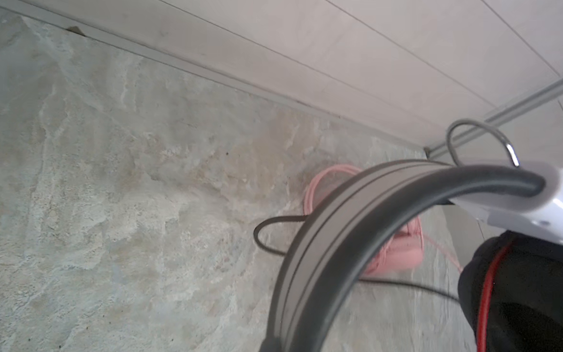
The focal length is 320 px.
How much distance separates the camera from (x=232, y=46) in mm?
561

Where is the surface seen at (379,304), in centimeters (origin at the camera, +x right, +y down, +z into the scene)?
(18.0, 22.0, 59.3)

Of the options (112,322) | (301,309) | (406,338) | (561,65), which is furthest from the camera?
(561,65)

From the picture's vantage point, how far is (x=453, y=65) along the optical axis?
0.657 m

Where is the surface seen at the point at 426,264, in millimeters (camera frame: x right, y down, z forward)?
(326, 186, 721)

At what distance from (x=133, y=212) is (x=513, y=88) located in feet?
2.750

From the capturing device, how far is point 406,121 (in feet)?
2.736

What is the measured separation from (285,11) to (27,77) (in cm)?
36.2

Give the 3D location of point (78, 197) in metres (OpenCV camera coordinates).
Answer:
(-0.237, 0.023, 0.379)

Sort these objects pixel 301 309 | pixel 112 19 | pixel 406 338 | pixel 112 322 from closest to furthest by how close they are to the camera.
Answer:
pixel 301 309 < pixel 112 322 < pixel 112 19 < pixel 406 338

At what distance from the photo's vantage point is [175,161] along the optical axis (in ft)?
1.528

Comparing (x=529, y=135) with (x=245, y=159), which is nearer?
(x=245, y=159)

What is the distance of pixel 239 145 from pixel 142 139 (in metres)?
0.154

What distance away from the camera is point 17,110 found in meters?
0.376

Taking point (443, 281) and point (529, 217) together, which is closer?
point (529, 217)

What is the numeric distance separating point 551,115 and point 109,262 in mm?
932

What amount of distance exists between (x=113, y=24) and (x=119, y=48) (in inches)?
1.76

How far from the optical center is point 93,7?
468mm

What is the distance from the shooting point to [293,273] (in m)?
0.093

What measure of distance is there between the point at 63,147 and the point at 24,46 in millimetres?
137

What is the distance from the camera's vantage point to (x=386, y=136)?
83.0cm

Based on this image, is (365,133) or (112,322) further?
(365,133)

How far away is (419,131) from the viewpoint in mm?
876
